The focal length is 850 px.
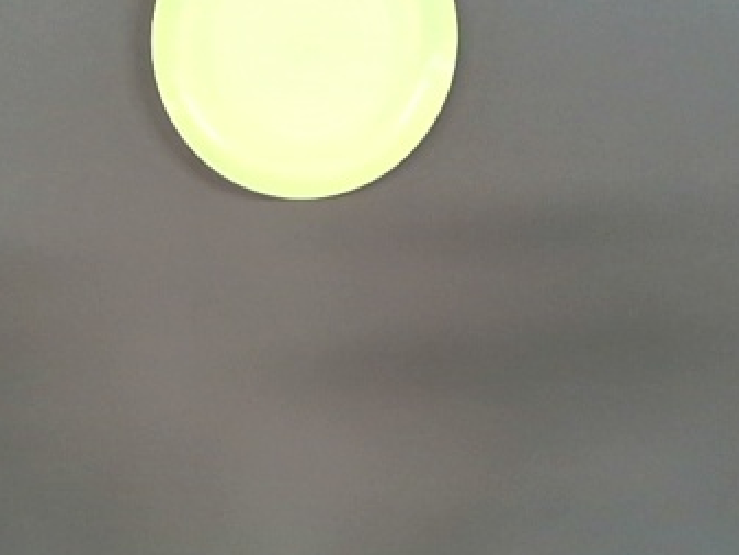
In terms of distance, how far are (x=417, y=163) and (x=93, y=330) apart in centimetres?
24.0

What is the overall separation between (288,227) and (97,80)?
0.151 meters

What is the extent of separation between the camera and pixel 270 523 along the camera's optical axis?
0.607 metres

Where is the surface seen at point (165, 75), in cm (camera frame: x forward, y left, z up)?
(50.8, 12.4, 12.3)

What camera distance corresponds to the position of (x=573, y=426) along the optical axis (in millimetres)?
627

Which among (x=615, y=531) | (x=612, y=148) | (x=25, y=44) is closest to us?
(x=25, y=44)

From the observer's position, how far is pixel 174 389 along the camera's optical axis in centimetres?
56.9

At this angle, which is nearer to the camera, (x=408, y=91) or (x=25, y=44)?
(x=25, y=44)

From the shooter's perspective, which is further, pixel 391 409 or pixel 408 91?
pixel 391 409

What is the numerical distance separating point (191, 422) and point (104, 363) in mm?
73

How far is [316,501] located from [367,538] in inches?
1.96

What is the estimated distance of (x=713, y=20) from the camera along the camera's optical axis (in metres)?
0.567

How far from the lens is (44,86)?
0.502 m

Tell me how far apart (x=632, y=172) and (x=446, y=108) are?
134mm

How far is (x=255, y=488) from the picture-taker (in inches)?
23.54

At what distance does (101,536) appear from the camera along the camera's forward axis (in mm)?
588

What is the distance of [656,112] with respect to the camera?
57.7cm

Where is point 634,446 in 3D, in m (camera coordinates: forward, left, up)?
(0.640, -0.191, -0.123)

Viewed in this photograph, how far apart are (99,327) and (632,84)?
38.0cm

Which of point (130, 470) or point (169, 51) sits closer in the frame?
point (169, 51)

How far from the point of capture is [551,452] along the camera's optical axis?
2.066ft

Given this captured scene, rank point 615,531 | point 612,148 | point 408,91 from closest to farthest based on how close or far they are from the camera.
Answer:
point 408,91 < point 612,148 < point 615,531

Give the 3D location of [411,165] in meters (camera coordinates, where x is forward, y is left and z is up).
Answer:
(0.558, -0.025, 0.072)
